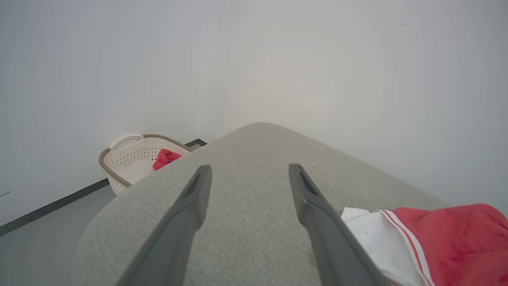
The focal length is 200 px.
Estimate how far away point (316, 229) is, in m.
0.069
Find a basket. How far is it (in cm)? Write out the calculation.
Location: (126, 161)
Edge pixels: (107, 174), (168, 137)
Apparent span = sqrt((168 - 107)^2 + (174 - 137)^2) = 71 px
Actual span: about 24.7 cm
Distance from the camera = focal length * actual span / apparent span = 200 * 24.7 / 71 = 69.6 cm
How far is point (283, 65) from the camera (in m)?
0.642
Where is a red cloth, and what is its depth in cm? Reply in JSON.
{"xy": [166, 156], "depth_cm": 68.6}
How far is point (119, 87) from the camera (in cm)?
55.2
